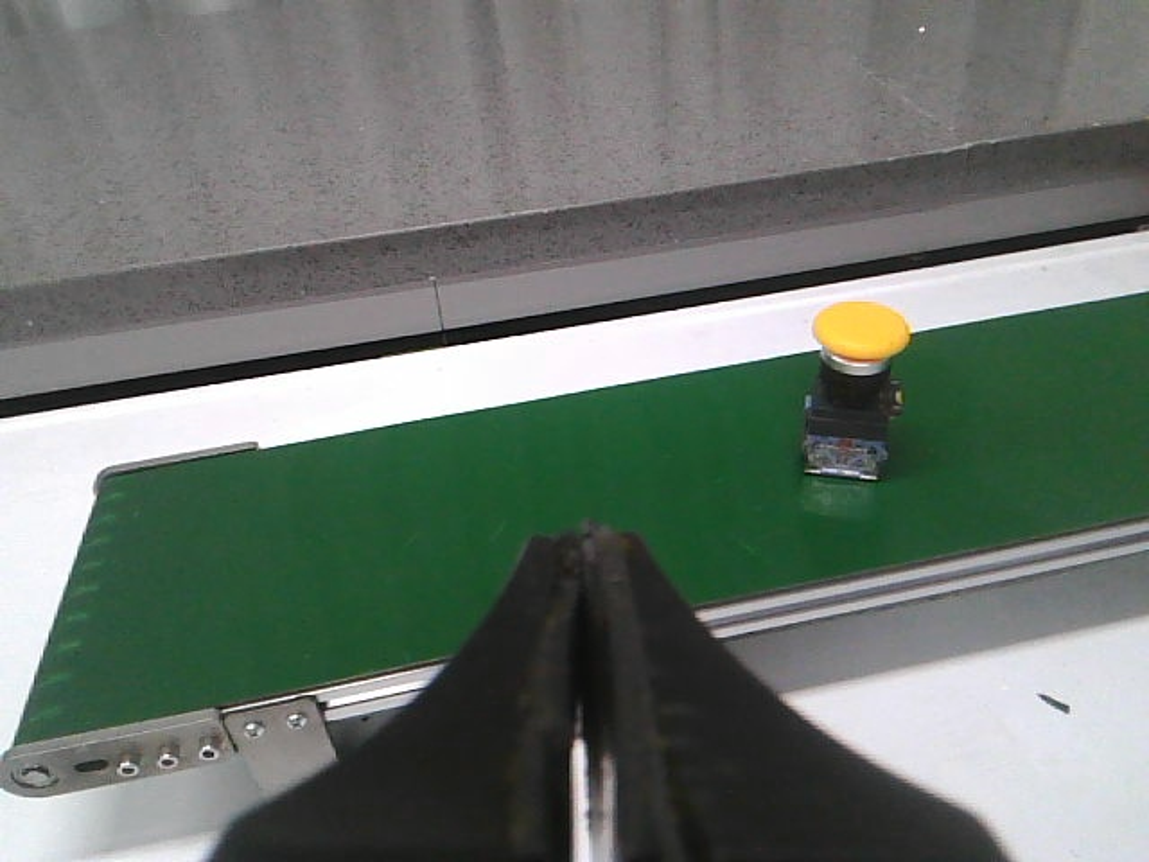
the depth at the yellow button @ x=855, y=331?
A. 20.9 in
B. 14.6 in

B

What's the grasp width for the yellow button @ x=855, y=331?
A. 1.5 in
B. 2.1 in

A

